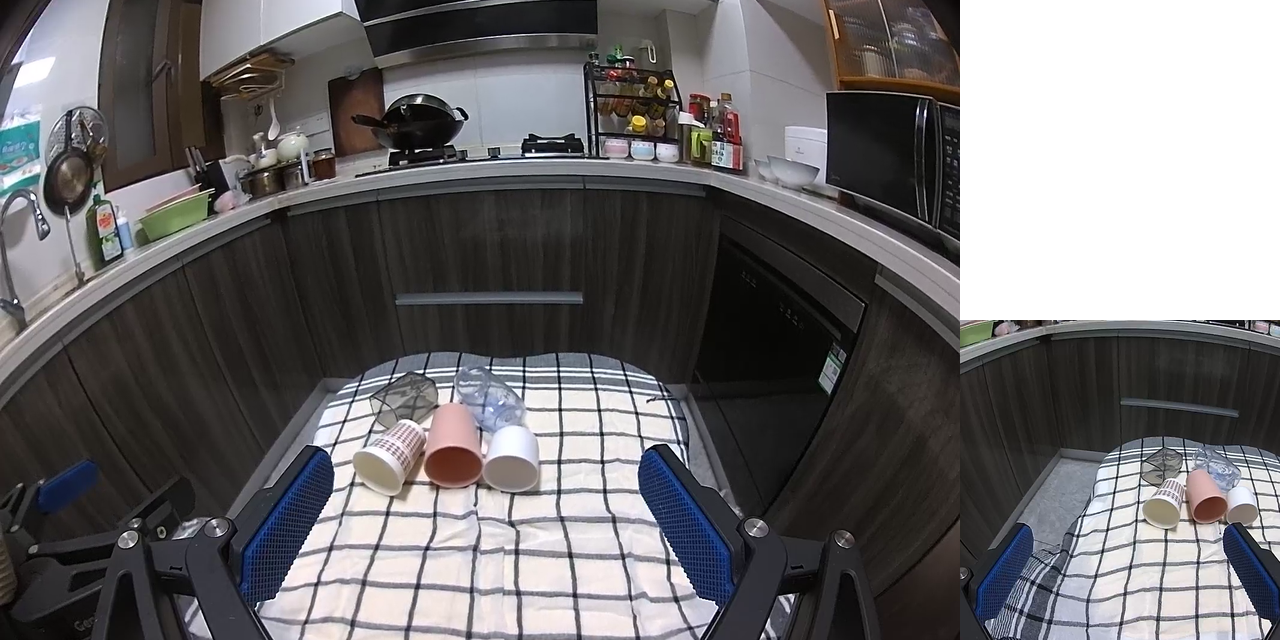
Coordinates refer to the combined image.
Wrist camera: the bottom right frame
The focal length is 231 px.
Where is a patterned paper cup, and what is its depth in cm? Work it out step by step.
Position in the image: (1163, 507)
Edges: (1147, 499), (1181, 505)
Size in pixels = √((1181 − 1147)² + (505 − 499)²) = 35 px
Physical size ≈ 6.4 cm
Depth = focal length × physical size / size in pixels = 231 × 6.4 / 35 = 42.2 cm
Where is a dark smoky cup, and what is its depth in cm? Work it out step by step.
Position in the image: (1163, 465)
Edges: (1142, 479), (1181, 454)
Size in pixels = √((1181 − 1142)² + (479 − 454)²) = 46 px
Physical size ≈ 11.3 cm
Depth = focal length × physical size / size in pixels = 231 × 11.3 / 46 = 56.7 cm
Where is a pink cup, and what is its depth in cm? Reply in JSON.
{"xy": [1206, 501], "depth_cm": 44.4}
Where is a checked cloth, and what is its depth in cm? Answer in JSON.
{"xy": [1150, 584], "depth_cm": 33.8}
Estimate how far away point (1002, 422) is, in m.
0.83
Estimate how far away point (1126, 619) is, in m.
0.28
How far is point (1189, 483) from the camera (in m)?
0.48
